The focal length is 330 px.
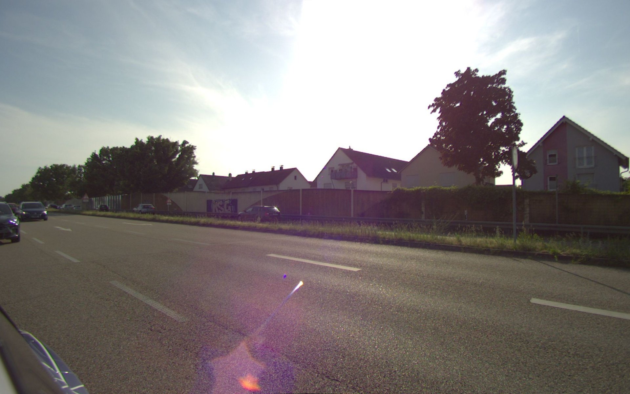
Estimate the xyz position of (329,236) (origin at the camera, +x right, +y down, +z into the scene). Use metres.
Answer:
(0.74, 1.51, 12.43)

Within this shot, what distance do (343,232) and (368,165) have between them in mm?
42882

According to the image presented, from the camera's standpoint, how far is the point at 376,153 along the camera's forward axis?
62443 millimetres

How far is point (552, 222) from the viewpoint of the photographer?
624 inches

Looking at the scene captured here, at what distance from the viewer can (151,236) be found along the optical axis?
13.3 metres

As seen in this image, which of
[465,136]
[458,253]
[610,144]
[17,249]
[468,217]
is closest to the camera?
[458,253]

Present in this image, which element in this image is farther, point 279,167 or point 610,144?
point 279,167

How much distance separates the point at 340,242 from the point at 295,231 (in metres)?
3.46

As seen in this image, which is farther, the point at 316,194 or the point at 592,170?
the point at 592,170

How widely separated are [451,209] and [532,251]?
13.5 m

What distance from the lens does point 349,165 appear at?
53349mm

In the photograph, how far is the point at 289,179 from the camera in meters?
67.6

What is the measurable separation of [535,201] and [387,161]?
45.1 m

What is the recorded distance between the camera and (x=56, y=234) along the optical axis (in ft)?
49.8

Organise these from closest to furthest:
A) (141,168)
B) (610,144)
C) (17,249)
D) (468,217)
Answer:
(17,249) → (468,217) → (610,144) → (141,168)

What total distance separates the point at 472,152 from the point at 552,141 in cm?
1865

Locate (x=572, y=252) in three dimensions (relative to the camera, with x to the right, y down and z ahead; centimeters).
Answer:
(597, 126, 746)

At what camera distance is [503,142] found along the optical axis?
22677mm

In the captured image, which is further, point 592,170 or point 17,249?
point 592,170

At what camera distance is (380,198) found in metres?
24.6

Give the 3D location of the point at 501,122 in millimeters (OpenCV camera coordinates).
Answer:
(14743, -5493, 25272)

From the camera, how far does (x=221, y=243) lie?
11.0 meters

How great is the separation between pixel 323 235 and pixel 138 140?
6040 centimetres
